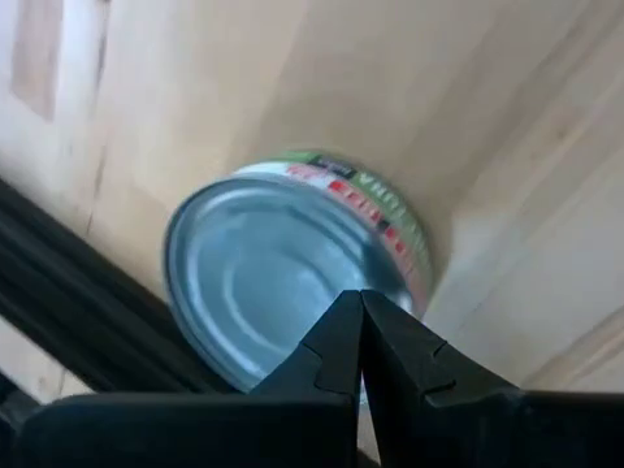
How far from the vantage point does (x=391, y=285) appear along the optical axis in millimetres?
114

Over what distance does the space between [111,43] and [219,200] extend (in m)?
0.081

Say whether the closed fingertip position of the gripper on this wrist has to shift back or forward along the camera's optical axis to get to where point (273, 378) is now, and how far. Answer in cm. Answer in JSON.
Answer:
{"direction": "back", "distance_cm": 4.6}

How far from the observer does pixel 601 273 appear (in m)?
0.117

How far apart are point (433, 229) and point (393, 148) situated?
0.094ft

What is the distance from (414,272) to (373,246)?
0.057ft

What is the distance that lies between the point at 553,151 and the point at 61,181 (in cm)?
20.4

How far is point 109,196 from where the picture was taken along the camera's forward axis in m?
0.192

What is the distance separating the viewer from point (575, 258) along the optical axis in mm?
118

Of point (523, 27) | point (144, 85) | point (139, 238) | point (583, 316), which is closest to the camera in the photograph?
point (523, 27)

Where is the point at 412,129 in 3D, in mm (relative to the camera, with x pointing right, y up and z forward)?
(29, 30, 122)

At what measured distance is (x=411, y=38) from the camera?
112 millimetres

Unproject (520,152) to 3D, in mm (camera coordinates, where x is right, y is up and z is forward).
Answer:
(57, 22, 112)

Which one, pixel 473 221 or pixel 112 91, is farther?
pixel 112 91

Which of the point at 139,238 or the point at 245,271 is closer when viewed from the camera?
the point at 245,271

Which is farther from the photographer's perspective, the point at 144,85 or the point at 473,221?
the point at 144,85

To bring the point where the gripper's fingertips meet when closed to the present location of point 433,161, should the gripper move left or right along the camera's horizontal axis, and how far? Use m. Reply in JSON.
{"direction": "right", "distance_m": 0.022}

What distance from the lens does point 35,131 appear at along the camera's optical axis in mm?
193

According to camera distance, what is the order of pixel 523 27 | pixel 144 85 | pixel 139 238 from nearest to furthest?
pixel 523 27 < pixel 144 85 < pixel 139 238

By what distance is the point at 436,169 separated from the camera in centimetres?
12.4

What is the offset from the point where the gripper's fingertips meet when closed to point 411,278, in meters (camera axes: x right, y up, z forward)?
(0.014, 0.007, 0.009)

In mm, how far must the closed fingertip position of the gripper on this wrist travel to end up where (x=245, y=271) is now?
41

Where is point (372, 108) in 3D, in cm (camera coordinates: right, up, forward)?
(1.8, 3.7, 12.4)

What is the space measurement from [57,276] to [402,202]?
176mm

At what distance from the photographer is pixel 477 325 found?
14.2 centimetres

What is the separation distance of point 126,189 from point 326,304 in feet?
0.368

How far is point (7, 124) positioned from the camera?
0.199 meters
